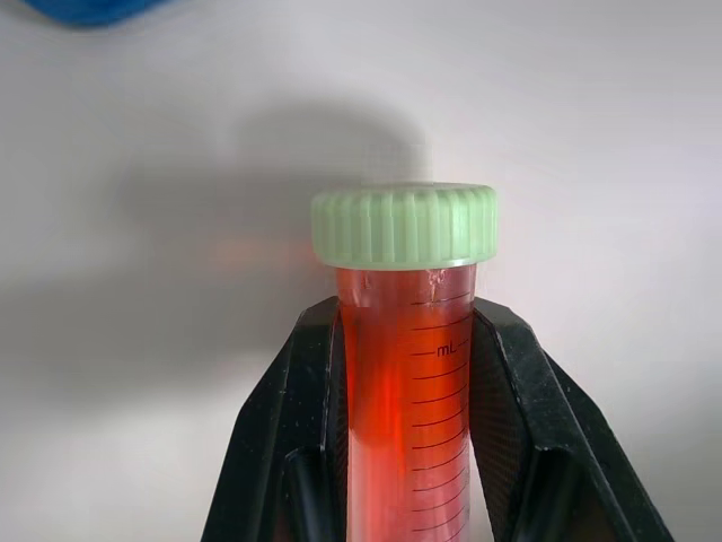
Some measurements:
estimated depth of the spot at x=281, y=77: 3.9 inches
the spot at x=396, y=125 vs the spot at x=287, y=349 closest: The spot at x=287, y=349
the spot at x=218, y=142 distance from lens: 3.9 inches
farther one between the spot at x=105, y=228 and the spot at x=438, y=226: The spot at x=105, y=228
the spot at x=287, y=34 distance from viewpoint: 3.8 inches
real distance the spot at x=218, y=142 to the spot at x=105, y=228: 1.3 inches
